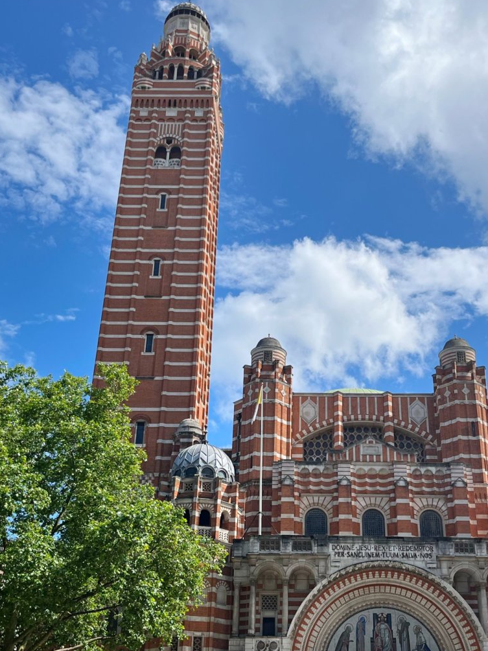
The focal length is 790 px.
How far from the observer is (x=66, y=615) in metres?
28.9

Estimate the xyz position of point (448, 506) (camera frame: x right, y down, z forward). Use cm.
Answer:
(1261, 1114, 4716)

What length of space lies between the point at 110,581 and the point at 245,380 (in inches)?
1090

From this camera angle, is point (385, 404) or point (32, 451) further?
point (385, 404)

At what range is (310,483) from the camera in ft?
159

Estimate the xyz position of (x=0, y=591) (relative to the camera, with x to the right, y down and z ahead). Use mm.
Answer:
(-8176, 8901, 26117)

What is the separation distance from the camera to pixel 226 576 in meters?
43.6

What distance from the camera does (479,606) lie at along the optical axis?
136ft

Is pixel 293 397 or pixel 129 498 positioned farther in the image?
pixel 293 397

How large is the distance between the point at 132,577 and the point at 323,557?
16.6 m

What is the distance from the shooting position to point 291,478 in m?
47.7

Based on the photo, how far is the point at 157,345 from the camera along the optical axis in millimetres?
56147

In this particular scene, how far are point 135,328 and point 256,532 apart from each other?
57.9ft

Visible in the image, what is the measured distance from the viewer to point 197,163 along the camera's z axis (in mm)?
63731

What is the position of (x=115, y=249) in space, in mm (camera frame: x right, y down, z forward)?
(-9567, -5540, 59836)

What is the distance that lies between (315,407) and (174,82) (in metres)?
31.3

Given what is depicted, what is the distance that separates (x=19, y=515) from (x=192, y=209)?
3673 centimetres

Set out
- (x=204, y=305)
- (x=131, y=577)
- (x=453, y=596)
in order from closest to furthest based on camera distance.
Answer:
(x=131, y=577) → (x=453, y=596) → (x=204, y=305)

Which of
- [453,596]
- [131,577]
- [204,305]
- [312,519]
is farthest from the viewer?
[204,305]

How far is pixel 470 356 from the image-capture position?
53353mm

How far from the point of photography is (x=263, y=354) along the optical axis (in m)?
54.6

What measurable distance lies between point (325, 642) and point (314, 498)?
952cm
